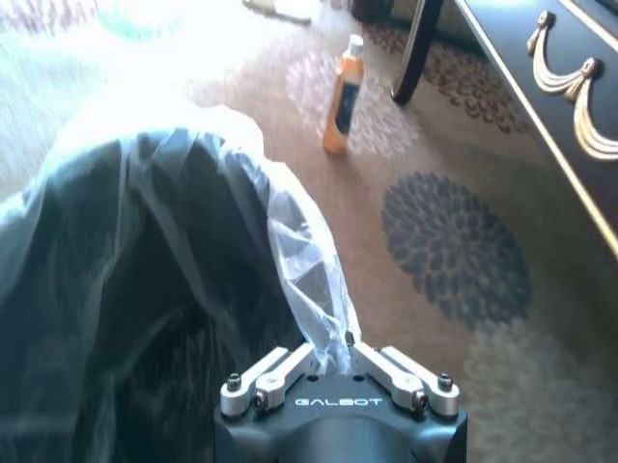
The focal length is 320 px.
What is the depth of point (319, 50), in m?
1.120
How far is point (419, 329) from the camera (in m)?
0.584
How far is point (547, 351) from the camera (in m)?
0.616
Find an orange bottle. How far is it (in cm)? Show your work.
Position in the image: (340, 95)
Opposite edges: (333, 92), (357, 97)
Span in pixels = √((357 - 333)² + (97 - 92)²) = 25 px
Actual span ≈ 5.5 cm
Distance from the camera = focal length × actual span / span in pixels = 320 × 5.5 / 25 = 70.4 cm
